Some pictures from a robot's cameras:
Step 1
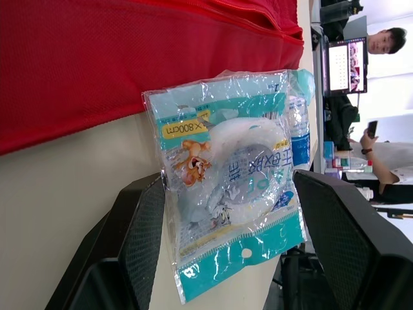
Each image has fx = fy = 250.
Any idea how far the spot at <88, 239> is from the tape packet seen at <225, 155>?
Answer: About 6.6cm.
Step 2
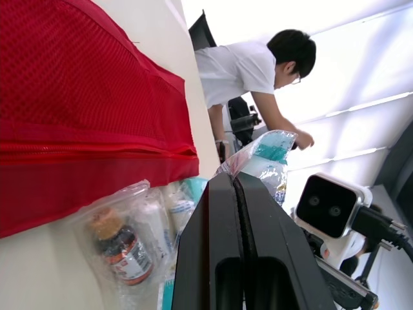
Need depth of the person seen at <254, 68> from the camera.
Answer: About 99.6cm.
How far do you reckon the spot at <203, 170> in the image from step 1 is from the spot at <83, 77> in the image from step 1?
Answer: About 5.8cm.
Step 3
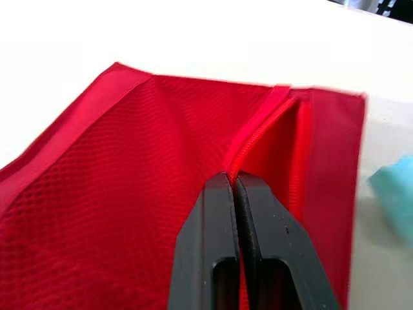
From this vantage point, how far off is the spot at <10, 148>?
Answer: About 14.1cm.
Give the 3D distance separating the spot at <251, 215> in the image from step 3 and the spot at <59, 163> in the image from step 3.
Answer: About 9.4cm.
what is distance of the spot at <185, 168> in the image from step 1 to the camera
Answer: About 10.5cm.
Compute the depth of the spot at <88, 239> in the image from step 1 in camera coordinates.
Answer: About 6.8cm.
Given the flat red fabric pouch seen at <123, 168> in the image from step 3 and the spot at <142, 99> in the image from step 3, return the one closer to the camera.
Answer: The flat red fabric pouch seen at <123, 168> in the image from step 3.
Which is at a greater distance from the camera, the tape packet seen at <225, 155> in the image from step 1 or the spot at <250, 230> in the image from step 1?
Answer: The spot at <250, 230> in the image from step 1.
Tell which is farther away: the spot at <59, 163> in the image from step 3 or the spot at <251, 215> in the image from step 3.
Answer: The spot at <59, 163> in the image from step 3.
